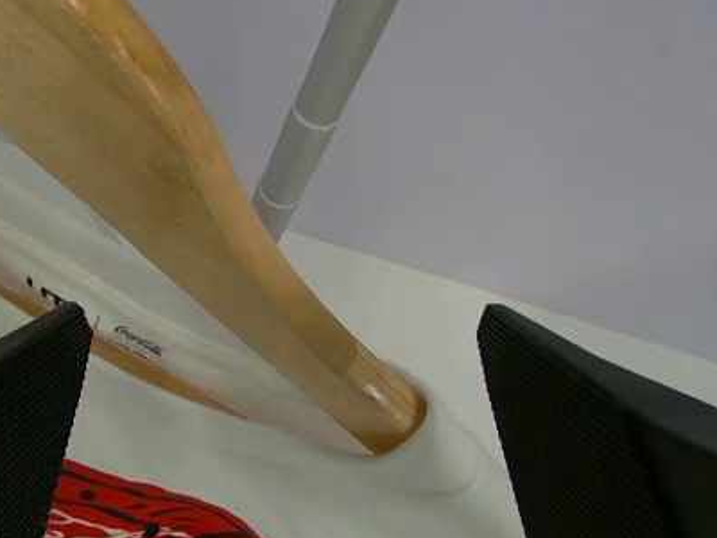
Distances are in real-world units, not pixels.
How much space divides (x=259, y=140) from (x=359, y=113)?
0.086m

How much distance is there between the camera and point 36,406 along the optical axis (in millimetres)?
116

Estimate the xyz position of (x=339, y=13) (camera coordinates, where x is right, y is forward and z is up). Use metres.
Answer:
(-0.007, 0.243, 0.090)

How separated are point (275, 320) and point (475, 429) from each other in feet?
1.654

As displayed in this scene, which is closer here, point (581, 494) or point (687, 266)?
point (581, 494)

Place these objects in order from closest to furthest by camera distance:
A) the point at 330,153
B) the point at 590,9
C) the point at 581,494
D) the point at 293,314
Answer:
the point at 581,494 < the point at 293,314 < the point at 590,9 < the point at 330,153

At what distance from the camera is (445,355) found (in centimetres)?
64.7

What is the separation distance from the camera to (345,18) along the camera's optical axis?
0.242 m

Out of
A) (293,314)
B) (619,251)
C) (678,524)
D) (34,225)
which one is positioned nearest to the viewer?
(678,524)

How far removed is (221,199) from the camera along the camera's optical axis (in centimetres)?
13.0

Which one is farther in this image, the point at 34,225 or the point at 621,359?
the point at 621,359

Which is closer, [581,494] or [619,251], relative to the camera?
[581,494]

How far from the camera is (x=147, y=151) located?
122 millimetres

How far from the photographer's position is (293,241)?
64.1 cm

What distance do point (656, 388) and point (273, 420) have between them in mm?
123

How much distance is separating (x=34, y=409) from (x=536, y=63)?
1.317ft

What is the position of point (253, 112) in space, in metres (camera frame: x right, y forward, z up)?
(-0.078, 0.510, 0.117)

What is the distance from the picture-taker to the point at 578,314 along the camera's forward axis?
0.713 metres

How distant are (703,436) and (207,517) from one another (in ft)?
0.906

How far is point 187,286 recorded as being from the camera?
15.1 centimetres

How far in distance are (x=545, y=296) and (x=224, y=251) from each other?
0.593 metres

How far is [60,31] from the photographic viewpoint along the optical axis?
4.18 inches

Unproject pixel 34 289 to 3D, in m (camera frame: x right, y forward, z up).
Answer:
(-0.101, 0.209, -0.007)
